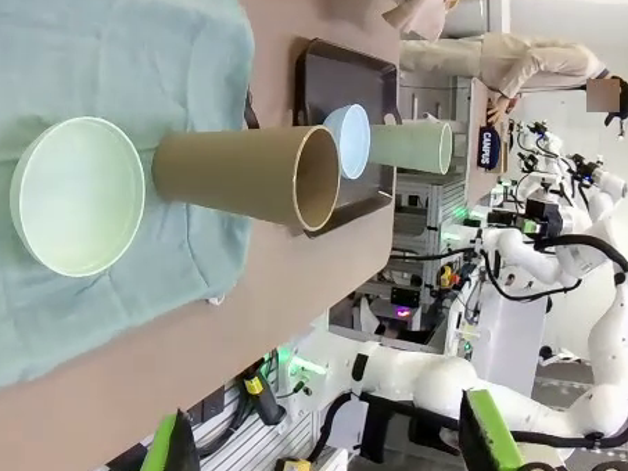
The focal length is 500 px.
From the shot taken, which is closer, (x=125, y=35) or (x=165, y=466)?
(x=165, y=466)

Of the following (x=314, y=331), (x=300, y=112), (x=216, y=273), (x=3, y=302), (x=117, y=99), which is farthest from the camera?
(x=314, y=331)

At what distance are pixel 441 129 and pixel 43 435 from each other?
691mm

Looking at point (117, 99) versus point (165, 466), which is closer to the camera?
point (165, 466)

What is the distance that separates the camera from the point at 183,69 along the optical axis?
1.514 ft

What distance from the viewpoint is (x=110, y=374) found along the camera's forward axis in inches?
17.98

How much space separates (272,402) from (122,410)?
0.533m

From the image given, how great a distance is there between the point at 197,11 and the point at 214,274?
279 mm

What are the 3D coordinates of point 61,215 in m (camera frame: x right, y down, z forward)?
(-0.193, -0.015, 0.353)

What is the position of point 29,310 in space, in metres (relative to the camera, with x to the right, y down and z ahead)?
(-0.227, 0.061, 0.355)

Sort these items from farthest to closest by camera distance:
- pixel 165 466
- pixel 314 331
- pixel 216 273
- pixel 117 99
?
pixel 314 331
pixel 216 273
pixel 117 99
pixel 165 466

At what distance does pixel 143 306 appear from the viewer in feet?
1.507

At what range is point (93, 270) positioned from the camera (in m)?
0.357

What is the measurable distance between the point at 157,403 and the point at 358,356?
1.872 ft

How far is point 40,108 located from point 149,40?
123mm

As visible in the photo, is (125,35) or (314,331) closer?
(125,35)

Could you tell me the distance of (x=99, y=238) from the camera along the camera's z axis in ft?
1.216

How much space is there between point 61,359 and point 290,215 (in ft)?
0.755

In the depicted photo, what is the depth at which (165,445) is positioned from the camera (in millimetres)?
116

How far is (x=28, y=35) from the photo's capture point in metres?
0.316

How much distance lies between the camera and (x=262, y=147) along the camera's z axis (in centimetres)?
38.9

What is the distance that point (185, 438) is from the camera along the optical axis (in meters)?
0.126

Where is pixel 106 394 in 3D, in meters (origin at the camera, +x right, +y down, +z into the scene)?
(-0.207, 0.159, 0.456)
